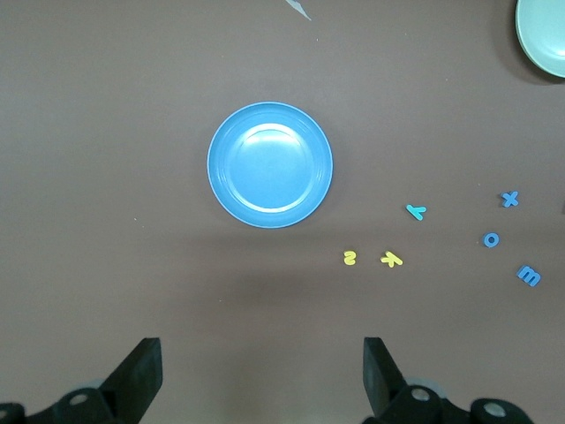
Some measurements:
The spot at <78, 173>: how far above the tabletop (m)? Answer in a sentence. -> Measured up from the tabletop, the spot at <78, 173> is at 0.000 metres.
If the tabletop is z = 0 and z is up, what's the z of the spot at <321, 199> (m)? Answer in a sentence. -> The spot at <321, 199> is 0.027 metres above the tabletop.
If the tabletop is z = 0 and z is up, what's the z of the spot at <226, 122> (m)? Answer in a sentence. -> The spot at <226, 122> is 0.024 metres above the tabletop.
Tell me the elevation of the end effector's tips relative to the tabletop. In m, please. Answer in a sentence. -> To bring its tips level with the tabletop, the hand must descend 0.418 metres.
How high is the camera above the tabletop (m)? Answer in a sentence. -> The lens's height over the tabletop is 0.569 metres.
